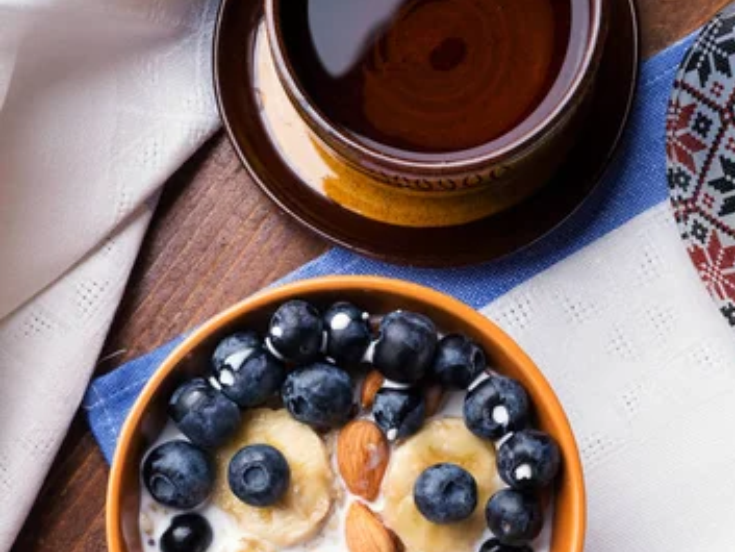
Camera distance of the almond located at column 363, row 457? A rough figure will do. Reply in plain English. Close to 0.61 m.
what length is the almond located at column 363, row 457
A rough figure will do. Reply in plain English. Roughly 0.02 m at its longest.
